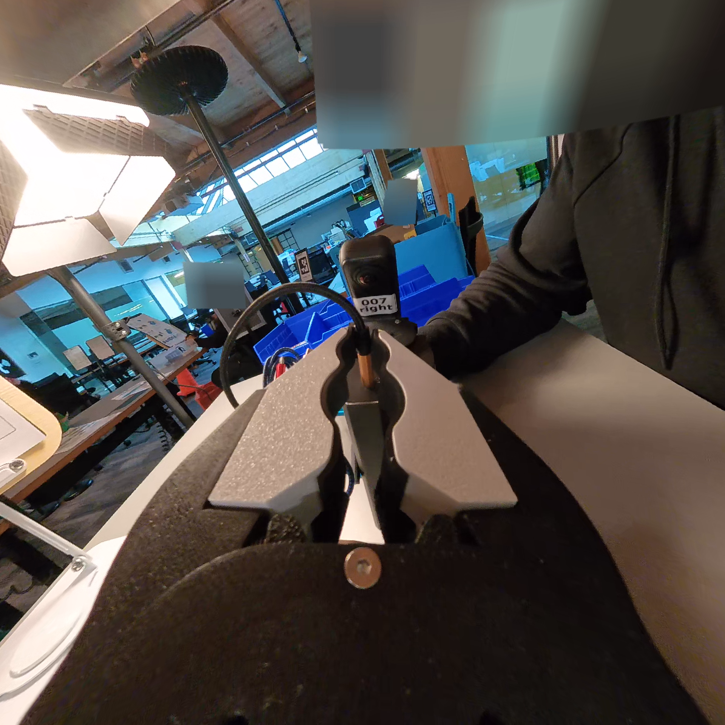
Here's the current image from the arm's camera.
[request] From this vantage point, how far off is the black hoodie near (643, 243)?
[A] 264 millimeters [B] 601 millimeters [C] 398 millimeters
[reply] A
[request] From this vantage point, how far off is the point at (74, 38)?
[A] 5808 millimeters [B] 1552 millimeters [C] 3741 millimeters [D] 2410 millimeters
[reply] B
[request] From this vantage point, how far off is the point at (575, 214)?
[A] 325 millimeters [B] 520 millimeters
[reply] A
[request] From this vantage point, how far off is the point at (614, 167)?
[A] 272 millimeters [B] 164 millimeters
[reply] A
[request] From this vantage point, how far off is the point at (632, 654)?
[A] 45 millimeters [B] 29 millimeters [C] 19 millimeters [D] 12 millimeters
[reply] A
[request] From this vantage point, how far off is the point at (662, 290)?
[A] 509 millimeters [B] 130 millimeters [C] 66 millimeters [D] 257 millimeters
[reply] D
